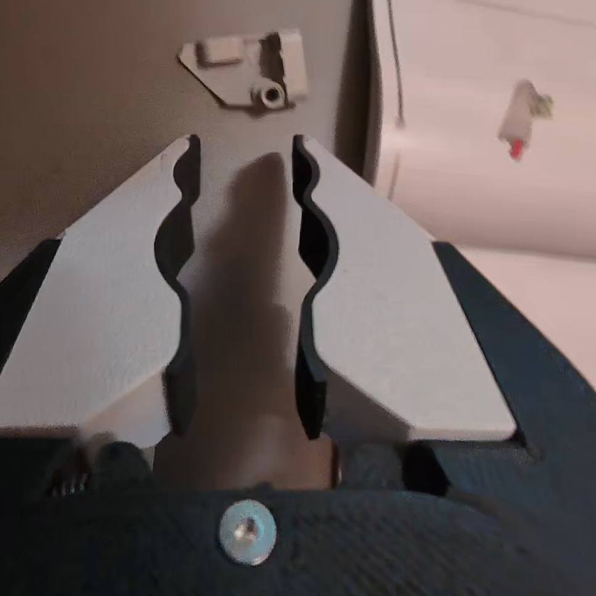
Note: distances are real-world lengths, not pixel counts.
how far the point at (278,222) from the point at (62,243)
Somewhere around 8.4cm.
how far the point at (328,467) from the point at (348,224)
Somewhere around 9.6cm.
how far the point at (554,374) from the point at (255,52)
Somewhere around 13.0cm.
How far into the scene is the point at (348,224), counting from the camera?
It's about 9.8cm away.
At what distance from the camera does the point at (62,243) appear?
The point at (62,243) sits about 8.8cm away.
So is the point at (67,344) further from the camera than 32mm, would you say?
Yes.
